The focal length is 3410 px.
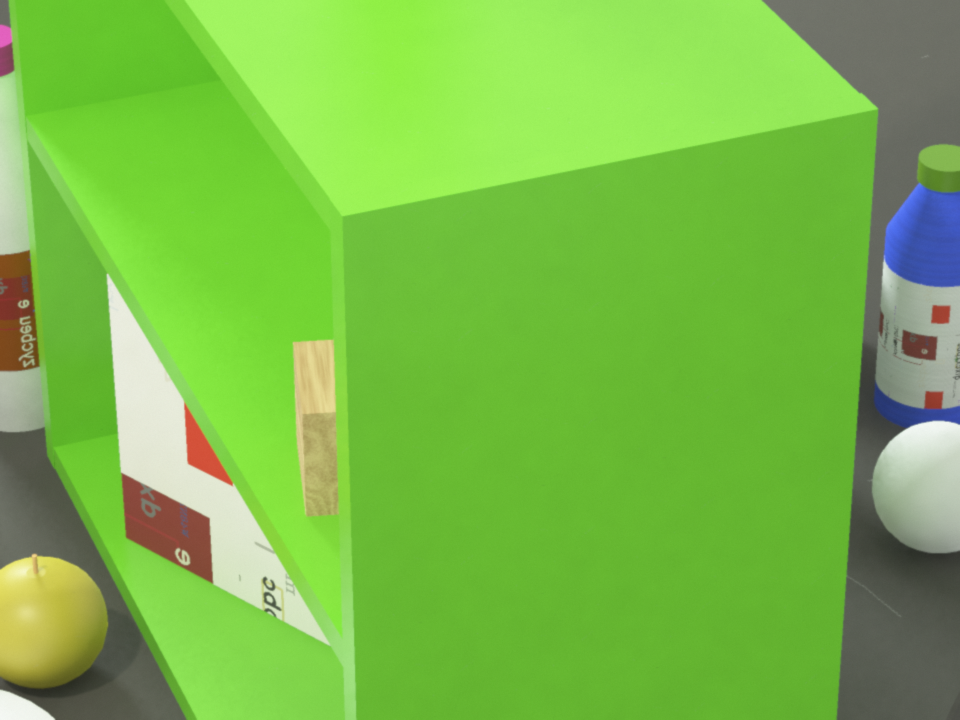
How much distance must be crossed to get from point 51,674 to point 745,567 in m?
0.419

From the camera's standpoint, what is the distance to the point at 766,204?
132.6 cm

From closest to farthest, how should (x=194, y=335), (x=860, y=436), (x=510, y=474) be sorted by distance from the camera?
(x=510, y=474)
(x=194, y=335)
(x=860, y=436)

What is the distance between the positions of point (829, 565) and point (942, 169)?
44.7 centimetres

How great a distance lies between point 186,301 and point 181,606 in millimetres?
209

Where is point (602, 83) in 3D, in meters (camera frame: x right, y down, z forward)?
(0.048, -0.109, 1.342)

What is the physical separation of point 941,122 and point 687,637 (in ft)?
2.782

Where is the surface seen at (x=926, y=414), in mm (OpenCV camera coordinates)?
(248, 30, 1893)

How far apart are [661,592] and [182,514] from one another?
40.8 centimetres

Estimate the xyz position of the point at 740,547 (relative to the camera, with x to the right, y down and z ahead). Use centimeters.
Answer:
(10.8, 7.8, 141.2)

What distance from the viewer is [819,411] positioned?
1390 millimetres

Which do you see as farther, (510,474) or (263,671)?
(263,671)

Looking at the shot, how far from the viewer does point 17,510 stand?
1836 millimetres

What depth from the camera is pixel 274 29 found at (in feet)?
4.535

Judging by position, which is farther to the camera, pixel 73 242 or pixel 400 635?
pixel 73 242

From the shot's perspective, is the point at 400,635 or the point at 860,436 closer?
the point at 400,635

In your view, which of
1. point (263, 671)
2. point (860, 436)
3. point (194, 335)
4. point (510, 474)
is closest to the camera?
point (510, 474)

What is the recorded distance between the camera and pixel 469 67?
1.354 meters

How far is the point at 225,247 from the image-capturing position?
1.639m

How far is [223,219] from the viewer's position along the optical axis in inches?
65.42

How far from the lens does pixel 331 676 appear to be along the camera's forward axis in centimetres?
168.9

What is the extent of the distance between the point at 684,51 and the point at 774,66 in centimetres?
3.7

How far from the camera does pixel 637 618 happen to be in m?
1.410
